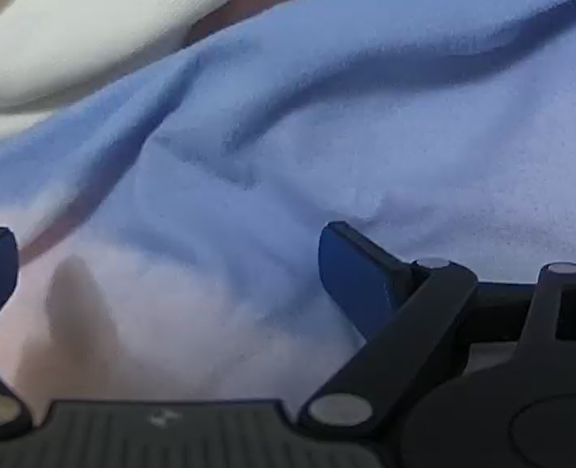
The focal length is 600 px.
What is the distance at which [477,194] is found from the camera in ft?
0.477

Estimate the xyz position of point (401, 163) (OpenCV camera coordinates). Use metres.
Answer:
(0.030, -0.018, 0.157)

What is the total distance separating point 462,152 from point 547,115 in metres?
0.026

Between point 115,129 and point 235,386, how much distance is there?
8.5cm

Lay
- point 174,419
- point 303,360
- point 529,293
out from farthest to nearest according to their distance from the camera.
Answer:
1. point 303,360
2. point 529,293
3. point 174,419

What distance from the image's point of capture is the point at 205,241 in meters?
0.163

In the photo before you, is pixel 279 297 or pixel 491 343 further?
pixel 279 297

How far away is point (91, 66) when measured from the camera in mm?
181

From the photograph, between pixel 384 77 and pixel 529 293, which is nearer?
pixel 529 293

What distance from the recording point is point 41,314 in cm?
16.8

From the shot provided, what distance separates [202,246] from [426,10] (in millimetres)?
87

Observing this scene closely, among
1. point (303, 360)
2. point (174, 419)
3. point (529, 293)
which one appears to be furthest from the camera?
point (303, 360)

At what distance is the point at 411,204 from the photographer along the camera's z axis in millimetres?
150

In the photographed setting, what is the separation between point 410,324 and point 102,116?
12.7cm

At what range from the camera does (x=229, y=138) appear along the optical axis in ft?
0.553

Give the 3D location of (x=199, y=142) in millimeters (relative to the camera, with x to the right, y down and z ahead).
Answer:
(-25, -26, 172)

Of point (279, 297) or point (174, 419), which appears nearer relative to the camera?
point (174, 419)

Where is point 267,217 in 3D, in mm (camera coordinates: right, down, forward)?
(-5, -4, 160)

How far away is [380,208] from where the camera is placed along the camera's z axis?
0.501ft

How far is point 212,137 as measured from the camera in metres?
0.170

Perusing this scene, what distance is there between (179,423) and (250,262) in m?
0.097

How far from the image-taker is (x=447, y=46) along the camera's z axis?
0.152 metres
